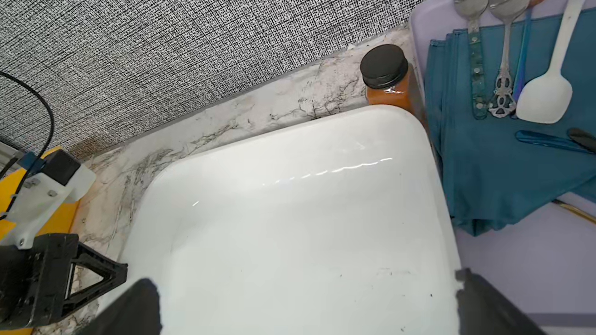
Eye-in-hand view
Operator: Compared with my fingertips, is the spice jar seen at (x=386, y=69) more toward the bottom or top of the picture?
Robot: top
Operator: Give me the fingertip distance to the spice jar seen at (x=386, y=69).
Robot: 0.226m
